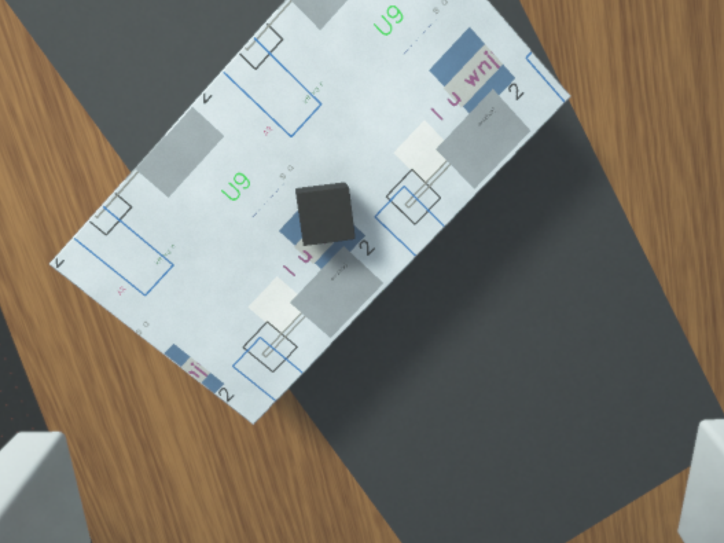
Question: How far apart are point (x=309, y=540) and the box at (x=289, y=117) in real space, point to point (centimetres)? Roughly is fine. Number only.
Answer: 32

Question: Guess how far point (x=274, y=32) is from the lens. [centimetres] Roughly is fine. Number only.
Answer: 33

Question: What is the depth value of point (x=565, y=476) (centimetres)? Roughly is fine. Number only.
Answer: 49

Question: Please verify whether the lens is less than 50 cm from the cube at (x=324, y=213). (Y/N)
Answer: Y.

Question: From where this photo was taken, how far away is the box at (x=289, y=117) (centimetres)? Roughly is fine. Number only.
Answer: 34

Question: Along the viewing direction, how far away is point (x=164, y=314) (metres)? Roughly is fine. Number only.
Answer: 0.36

